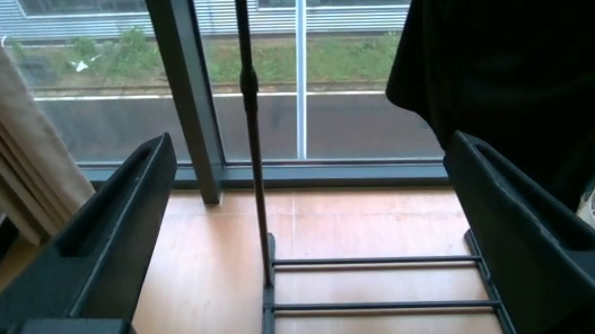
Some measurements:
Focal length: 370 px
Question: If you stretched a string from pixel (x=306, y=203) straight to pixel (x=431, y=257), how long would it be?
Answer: 1.8 ft

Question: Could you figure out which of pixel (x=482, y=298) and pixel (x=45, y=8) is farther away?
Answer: pixel (x=482, y=298)

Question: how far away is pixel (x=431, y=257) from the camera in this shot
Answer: 4.4 ft

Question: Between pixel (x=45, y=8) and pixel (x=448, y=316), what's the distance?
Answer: 5.4 ft

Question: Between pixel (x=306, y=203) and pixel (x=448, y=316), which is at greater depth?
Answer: pixel (x=306, y=203)

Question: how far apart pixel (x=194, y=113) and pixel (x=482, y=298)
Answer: 3.8 ft

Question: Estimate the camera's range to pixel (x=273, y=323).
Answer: 4.0 ft

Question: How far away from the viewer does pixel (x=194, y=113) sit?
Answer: 3.7 ft

